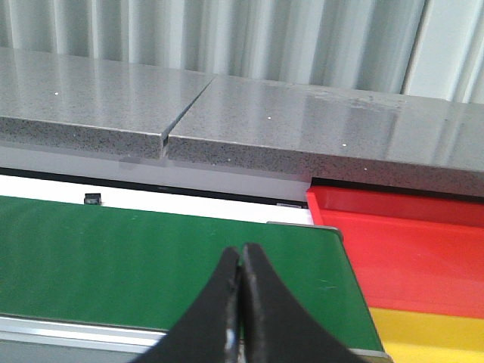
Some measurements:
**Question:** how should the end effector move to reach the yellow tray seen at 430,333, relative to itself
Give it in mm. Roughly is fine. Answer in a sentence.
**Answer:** Move 169 mm to the right, 185 mm down and 172 mm forward.

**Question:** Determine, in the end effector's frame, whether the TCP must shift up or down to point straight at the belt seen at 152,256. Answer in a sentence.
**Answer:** For pointing at the belt seen at 152,256, the required vertical shift in gripper coordinates is down.

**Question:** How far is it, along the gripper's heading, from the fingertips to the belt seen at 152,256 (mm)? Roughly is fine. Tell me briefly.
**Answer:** 171 mm from the fingertips.

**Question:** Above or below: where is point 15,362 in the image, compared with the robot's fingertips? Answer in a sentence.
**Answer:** Point 15,362 appears below the robot's fingertips in the image.

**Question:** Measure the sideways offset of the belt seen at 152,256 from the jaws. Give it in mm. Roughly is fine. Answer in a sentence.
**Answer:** That's 78 mm to the left.

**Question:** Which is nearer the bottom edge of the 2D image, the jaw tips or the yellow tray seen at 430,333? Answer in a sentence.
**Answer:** The yellow tray seen at 430,333 is closer to the bottom edge than the jaw tips.

